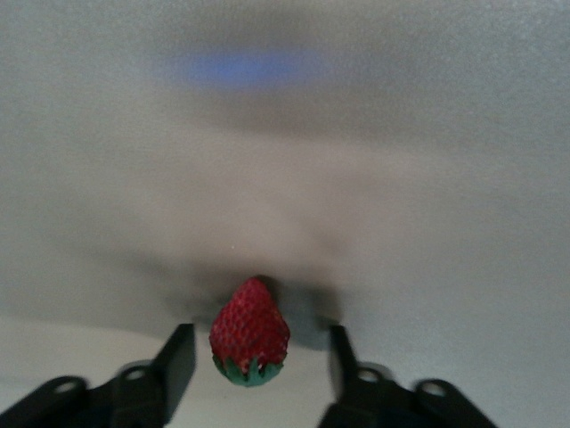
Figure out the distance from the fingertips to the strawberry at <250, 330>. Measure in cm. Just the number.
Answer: 4.1
